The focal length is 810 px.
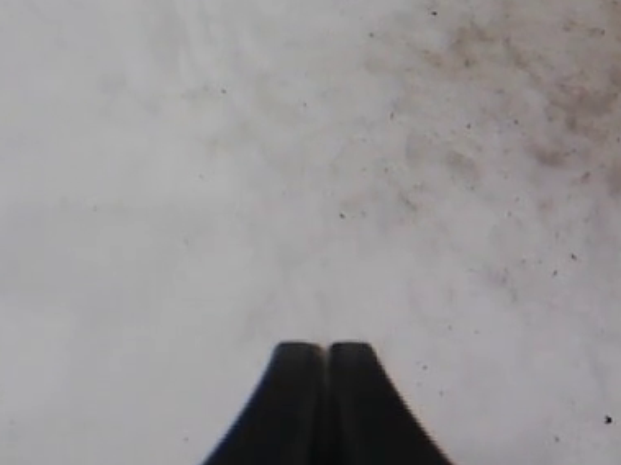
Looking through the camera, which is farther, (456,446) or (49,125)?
(49,125)

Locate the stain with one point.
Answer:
(602,79)

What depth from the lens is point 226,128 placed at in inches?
10.71

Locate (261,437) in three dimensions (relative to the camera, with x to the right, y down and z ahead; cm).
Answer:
(-0.5, 2.2, 8.9)

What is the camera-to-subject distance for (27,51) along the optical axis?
0.930 ft

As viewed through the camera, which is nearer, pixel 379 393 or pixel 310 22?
pixel 379 393

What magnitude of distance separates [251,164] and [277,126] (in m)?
0.020

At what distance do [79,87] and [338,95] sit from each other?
0.296 ft

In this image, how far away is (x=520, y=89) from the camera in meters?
0.302

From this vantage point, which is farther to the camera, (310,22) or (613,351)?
(310,22)

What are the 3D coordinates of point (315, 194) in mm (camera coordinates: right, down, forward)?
(2, -12, 260)

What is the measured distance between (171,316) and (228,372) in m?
0.023

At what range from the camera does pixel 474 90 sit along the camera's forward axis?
0.298 meters

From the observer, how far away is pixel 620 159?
0.286 metres

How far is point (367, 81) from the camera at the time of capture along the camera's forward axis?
295 millimetres

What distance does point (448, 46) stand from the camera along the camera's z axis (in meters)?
0.312

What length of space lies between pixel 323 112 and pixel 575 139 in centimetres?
9.1

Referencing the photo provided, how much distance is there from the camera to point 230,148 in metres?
0.267
